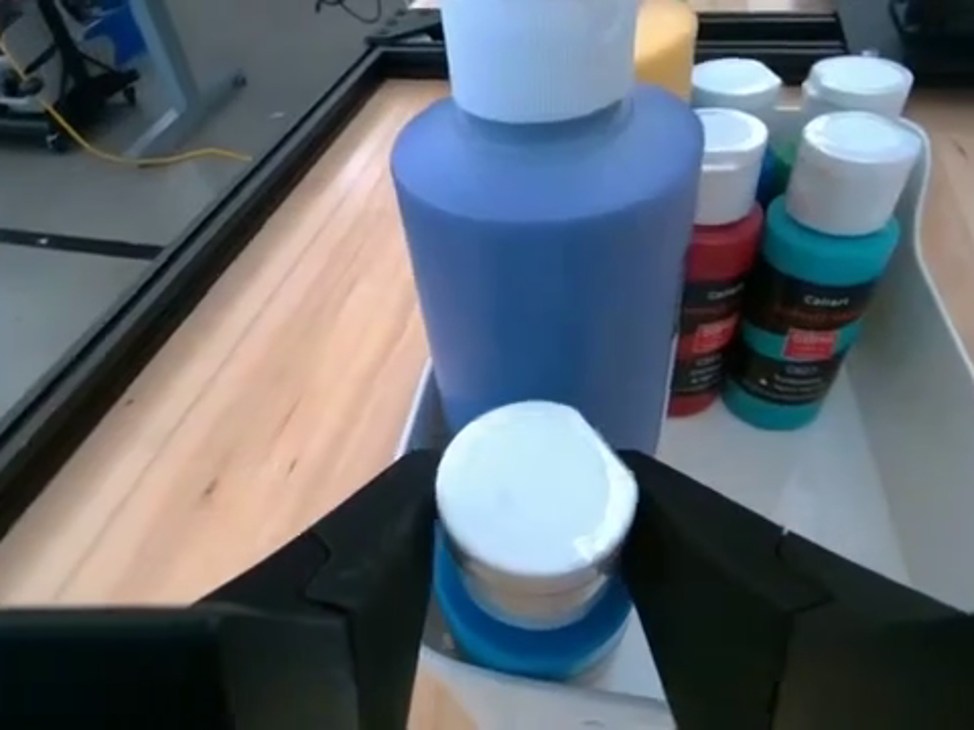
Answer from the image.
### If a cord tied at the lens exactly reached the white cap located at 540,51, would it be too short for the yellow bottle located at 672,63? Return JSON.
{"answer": "yes"}

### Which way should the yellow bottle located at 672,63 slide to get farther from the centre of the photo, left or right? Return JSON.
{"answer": "right"}

